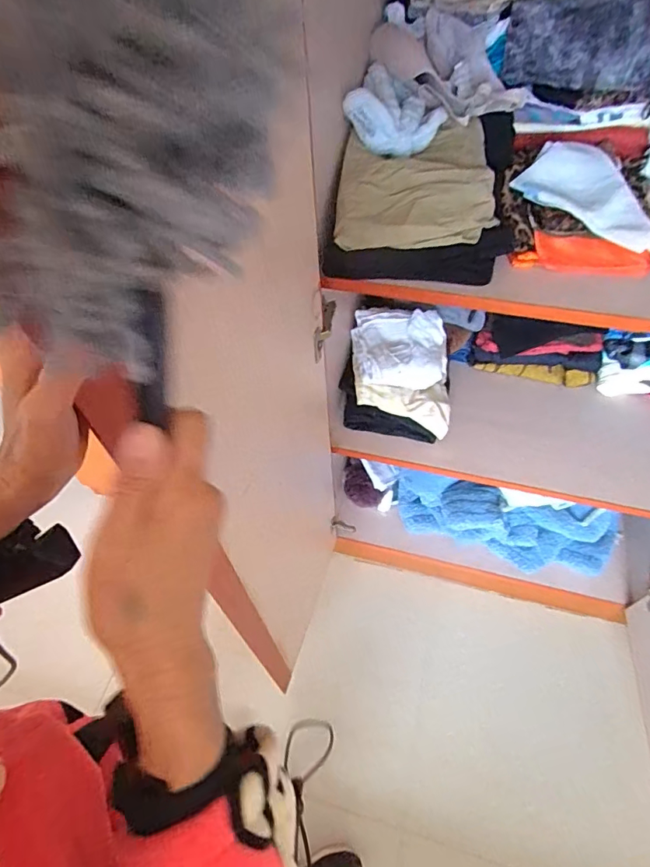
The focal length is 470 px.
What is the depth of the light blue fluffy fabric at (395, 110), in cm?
69.8
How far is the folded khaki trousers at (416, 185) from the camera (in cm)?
67.5
